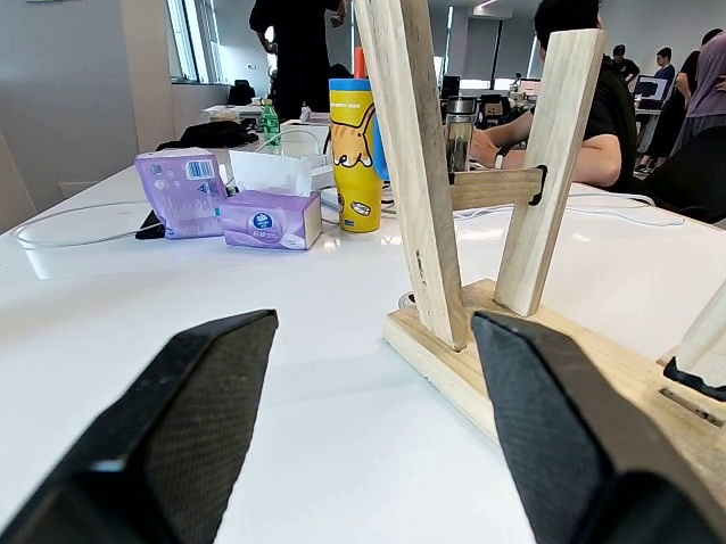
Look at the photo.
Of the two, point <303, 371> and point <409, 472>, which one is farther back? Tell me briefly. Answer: Point <303, 371> is deeper.
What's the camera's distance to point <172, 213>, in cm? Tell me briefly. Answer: It's roughly 50.6 cm from the lens.
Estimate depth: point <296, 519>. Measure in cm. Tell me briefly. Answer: Roughly 17.6 cm.
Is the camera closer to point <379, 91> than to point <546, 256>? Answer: Yes.
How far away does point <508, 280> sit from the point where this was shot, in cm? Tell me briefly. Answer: Its depth is about 30.3 cm.
